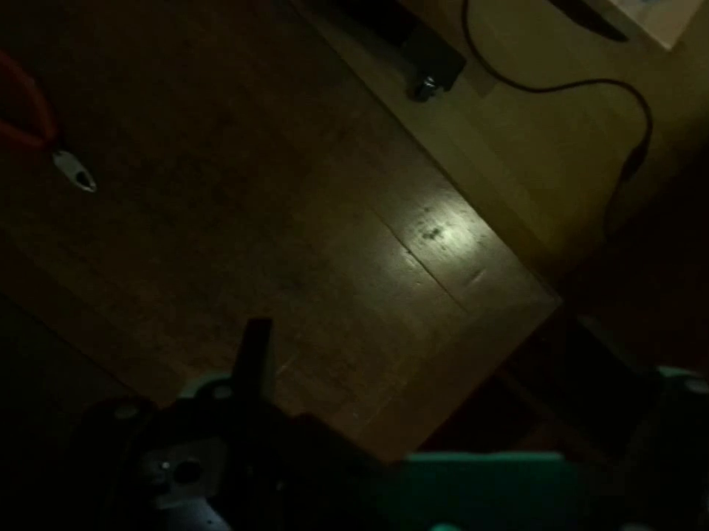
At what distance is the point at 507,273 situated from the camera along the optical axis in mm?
527

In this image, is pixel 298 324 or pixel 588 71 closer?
pixel 298 324

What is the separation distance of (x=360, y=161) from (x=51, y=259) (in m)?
0.268

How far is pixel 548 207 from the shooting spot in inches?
54.64

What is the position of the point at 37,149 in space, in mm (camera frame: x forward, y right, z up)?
(400, -242, 89)

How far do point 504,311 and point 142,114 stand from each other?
37.0 cm

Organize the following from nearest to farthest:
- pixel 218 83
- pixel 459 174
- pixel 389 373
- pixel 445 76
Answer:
pixel 218 83
pixel 389 373
pixel 445 76
pixel 459 174

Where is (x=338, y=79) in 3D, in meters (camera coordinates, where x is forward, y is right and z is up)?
(0.448, -0.013, 0.154)

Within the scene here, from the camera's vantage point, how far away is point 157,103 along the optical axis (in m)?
0.419

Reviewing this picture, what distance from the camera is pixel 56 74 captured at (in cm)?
39.9

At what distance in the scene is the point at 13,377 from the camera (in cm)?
44.1

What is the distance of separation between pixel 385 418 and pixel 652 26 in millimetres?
468

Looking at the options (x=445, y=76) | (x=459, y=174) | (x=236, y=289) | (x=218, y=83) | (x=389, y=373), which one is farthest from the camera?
(x=459, y=174)

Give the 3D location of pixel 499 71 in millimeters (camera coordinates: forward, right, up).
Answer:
(1279, 333, 448)

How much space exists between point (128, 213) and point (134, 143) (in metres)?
0.057

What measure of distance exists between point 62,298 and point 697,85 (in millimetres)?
1521

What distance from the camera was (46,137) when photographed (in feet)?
1.301

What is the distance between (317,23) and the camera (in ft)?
3.818

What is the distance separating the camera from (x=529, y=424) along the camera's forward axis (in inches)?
42.18

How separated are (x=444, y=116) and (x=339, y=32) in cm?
30.5

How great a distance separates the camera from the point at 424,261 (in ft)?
1.650

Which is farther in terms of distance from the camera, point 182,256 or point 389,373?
point 389,373

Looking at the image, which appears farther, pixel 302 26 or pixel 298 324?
pixel 298 324
